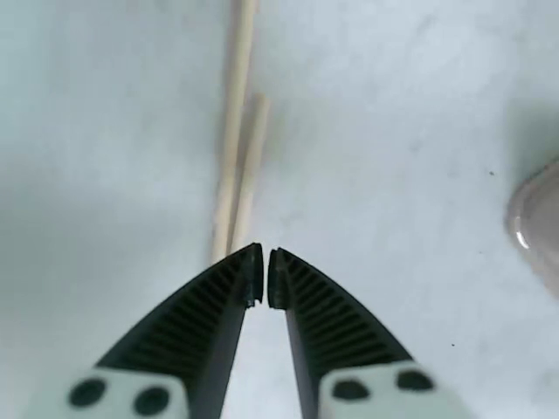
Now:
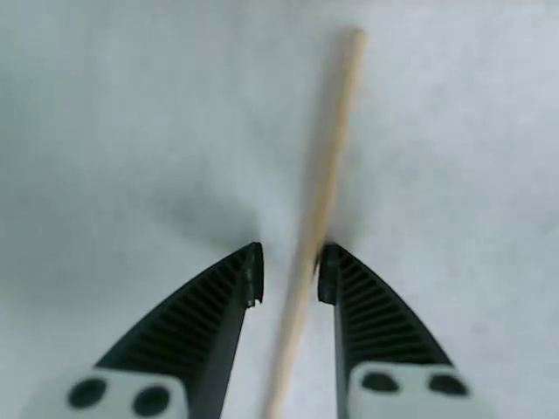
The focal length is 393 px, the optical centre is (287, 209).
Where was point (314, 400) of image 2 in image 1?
[256, 332]
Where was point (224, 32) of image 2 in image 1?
[159, 24]
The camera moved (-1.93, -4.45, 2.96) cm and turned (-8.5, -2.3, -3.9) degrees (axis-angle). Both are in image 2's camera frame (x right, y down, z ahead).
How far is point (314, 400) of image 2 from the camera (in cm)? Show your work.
Same point in image 1: (256, 332)
Lens distortion: small
Without the rotation = (256, 332) rotated by (8.5, 2.3, 3.9) degrees = (267, 268)
Parallax in y = 268 - 400 = -132 px
Pixels from centre = 268 - 209 = 59 px
Depth = (focal length · move down - pixels from centre · move ahead) / parallax = (393 · (-4.45) - 59 · 2.96) / (-132) = (-1748.85 - 174.64) / (-132) = -1923.49 / (-132) = 14.6 cm
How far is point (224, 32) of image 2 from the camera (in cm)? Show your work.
Same point in image 1: (159, 24)
Lens distortion: small
Without the rotation = (159, 24) rotated by (8.5, 2.3, 3.9) degrees = (182, -59)
Parallax in y = -59 - 32 = -91 px
Pixels from centre = -59 - 209 = -268 px
Depth = (focal length · move down - pixels from centre · move ahead) / parallax = (393 · (-4.45) - (-268) · 2.96) / (-91) = (-1748.85 - (-793.28)) / (-91) = -955.57 / (-91) = 10.5 cm
